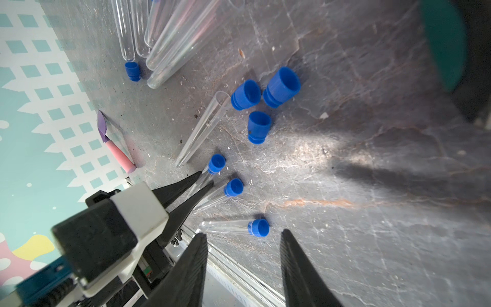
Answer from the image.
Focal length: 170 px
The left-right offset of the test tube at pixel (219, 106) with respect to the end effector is 22 millimeters left.
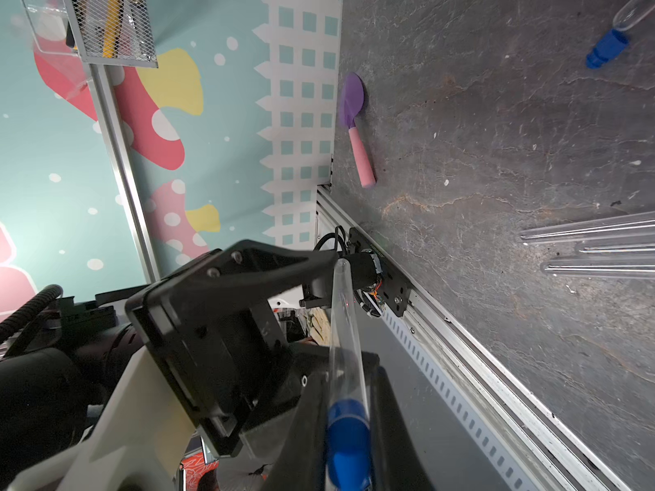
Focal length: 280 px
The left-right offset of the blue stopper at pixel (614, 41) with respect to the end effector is 182 millimeters right.
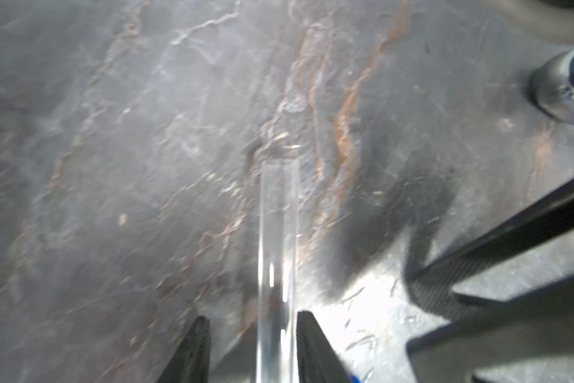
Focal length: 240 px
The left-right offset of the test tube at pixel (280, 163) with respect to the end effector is 13 millimeters right.
